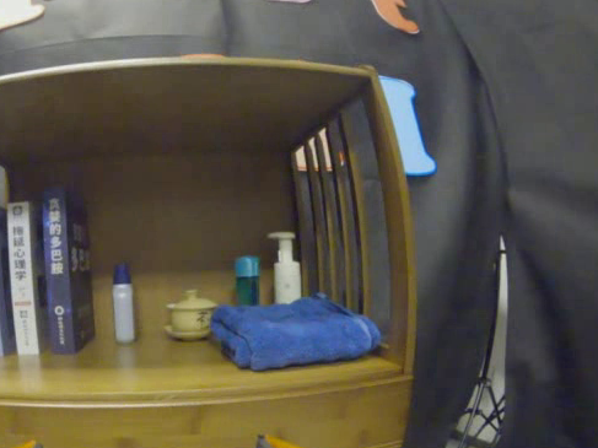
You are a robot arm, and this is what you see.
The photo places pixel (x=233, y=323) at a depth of 0.463 m.
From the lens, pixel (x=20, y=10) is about 0.700 m away.
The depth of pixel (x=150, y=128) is 0.571 m.
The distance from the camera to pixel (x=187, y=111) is 0.534 m.
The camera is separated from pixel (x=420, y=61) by 1.078 m.
